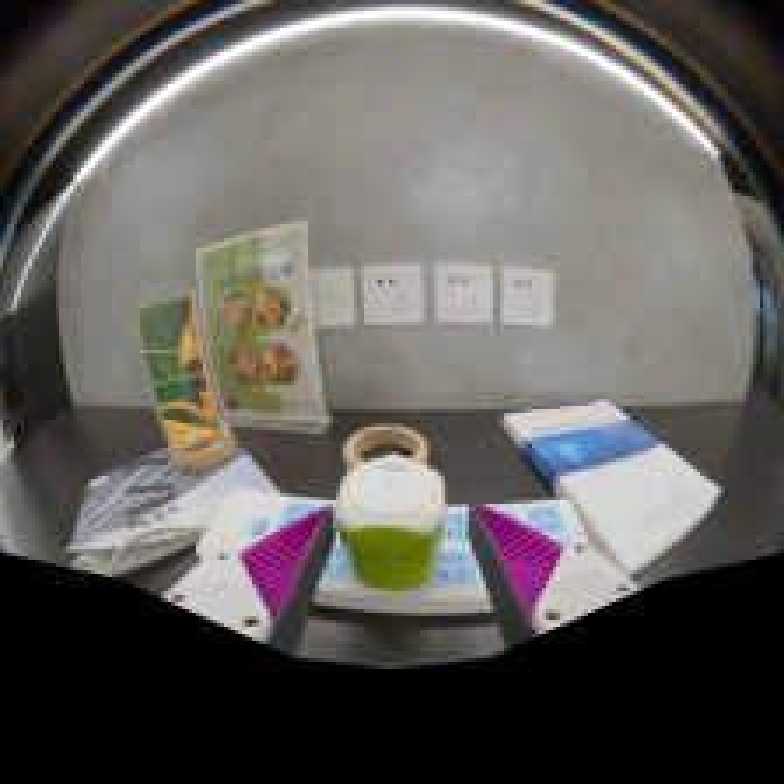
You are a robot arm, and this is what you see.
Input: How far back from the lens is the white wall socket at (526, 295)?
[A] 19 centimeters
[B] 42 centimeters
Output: B
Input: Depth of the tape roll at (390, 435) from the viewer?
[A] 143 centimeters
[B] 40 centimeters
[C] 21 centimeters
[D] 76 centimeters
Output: B
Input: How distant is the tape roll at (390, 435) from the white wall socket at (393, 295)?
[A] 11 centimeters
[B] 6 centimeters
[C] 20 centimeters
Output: C
